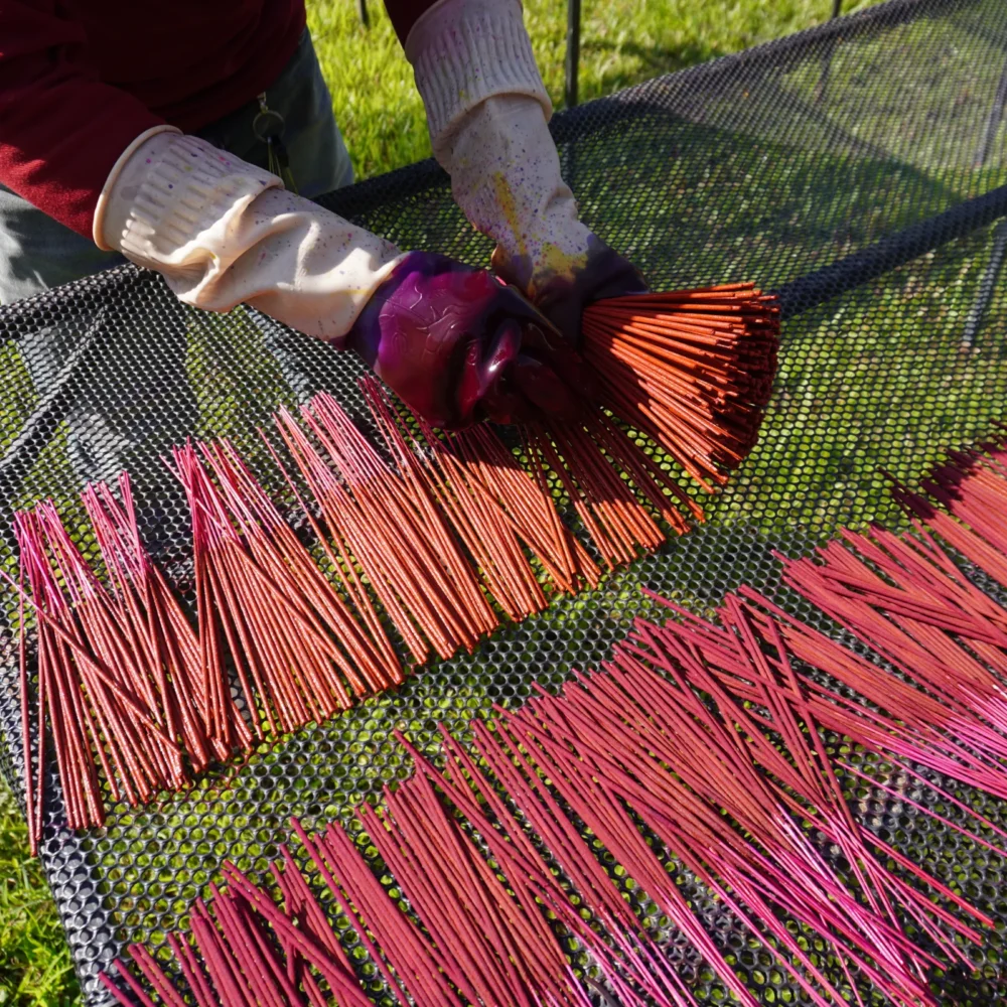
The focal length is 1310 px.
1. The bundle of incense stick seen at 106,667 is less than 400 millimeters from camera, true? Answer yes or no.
no
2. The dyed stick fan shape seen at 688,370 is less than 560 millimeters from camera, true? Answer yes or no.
no
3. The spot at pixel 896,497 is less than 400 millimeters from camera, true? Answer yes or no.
no
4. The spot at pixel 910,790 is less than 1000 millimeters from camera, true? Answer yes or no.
yes
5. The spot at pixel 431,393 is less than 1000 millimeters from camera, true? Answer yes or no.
yes
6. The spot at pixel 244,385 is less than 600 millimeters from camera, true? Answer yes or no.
no
